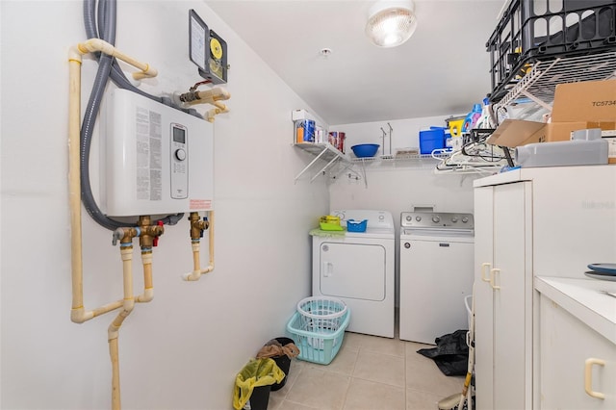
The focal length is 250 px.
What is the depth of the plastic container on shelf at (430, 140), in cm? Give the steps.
Endpoints: (431, 127), (431, 153)
Real size: about 29.5 cm
Size in pixels = 153 - 127 = 26 px
Depth = focal length * real size / size in pixels = 250 * 29.5 / 26 = 283.7 cm
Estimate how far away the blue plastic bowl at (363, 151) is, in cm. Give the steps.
Endpoints: (350, 147), (379, 146)
Real size: about 35.0 cm
Size in pixels = sqrt((379 - 350)^2 + (147 - 146)^2) = 29 px
Depth = focal length * real size / size in pixels = 250 * 35.0 / 29 = 301.7 cm
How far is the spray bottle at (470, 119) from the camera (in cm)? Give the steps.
Endpoints: (481, 103), (462, 132)
Real size: about 22.2 cm
Size in pixels = sqrt((481 - 462)^2 + (132 - 103)^2) = 35 px
Depth = focal length * real size / size in pixels = 250 * 22.2 / 35 = 158.6 cm
